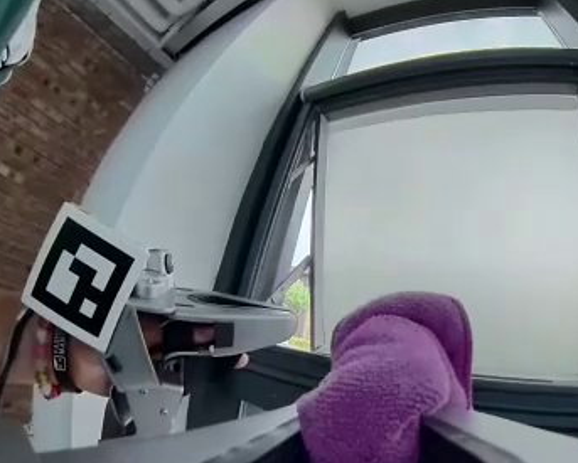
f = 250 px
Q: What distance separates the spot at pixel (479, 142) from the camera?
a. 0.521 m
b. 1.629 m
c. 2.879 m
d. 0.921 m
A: a. 0.521 m
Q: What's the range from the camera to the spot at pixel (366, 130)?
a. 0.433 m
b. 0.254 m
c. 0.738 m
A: c. 0.738 m
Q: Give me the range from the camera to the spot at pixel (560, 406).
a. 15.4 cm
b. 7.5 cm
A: a. 15.4 cm
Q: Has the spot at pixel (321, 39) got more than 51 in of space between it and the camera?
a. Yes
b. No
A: b. No
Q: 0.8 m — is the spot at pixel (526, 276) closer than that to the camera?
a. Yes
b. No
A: a. Yes
